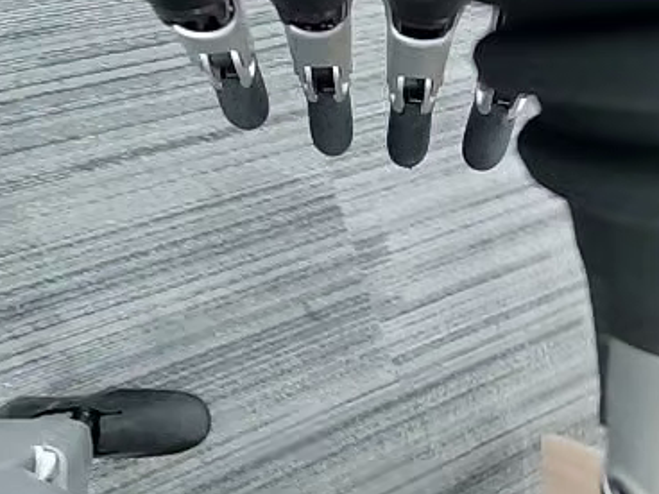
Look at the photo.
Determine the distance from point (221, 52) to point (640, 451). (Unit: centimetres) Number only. 12.6
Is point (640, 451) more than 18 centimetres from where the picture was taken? No
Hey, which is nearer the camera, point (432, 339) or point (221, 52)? point (221, 52)
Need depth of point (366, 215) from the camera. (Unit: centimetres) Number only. 65.2
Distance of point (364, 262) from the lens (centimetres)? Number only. 64.5
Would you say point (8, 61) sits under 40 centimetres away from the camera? No
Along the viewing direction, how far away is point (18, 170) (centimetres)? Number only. 56.9
